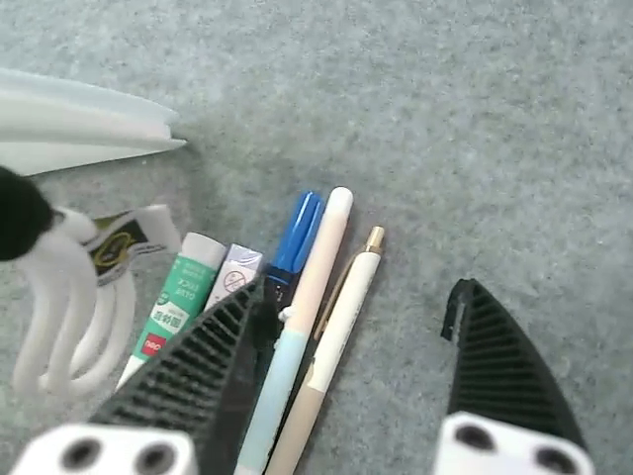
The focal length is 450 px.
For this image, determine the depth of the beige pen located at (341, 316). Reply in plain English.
Roughly 19 cm.
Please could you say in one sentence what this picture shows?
It shows a robot gripper's view of a small group of pens and other stationery lying next to a bundled white cable on a grey surface.
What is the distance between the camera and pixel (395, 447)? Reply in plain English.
That's 18 cm.
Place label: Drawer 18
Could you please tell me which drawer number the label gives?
Drawer 18
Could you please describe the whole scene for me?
Several stationery items, including a green glue stick, a blue-capped pen and two pale pens, lie side by side on a grey speckled surface. Two black ridged gripper fingers with white bases reach in from the bottom edge. On the left there are a looped white cable with a label and a pale, smooth object that is partly out of view.
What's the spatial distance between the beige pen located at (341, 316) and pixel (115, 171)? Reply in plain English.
About 14 cm, straight-line.
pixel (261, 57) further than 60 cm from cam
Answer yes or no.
no
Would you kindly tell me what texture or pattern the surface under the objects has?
Mottled grey, felt-like
